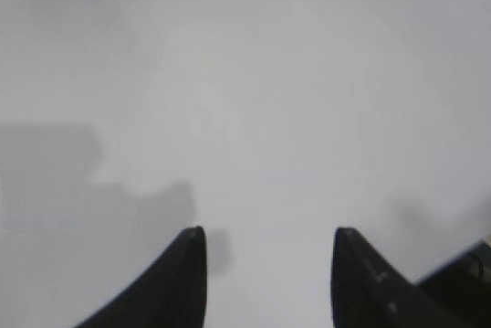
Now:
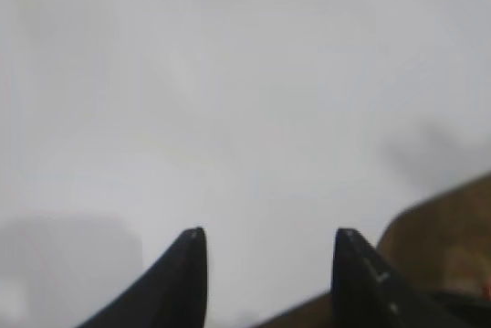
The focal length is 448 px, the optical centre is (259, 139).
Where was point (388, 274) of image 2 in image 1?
on the gripper
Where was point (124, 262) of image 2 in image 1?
out of view
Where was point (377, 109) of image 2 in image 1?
[344, 199]
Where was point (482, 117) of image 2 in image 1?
[456, 194]
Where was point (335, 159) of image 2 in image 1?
[303, 268]
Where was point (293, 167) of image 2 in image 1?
[258, 285]
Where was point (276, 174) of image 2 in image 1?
[240, 297]
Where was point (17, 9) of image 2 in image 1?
out of view
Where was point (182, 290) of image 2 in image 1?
on the gripper
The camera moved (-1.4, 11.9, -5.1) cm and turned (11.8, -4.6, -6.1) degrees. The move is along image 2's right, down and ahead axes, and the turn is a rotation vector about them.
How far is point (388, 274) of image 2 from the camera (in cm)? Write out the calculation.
Same point in image 1: it moves with the camera, so can't triangulate
Estimated depth ≈ 9.2 cm
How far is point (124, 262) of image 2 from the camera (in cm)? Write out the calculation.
Same point in image 1: out of view, so can't triangulate
Estimated depth ≈ 26.3 cm
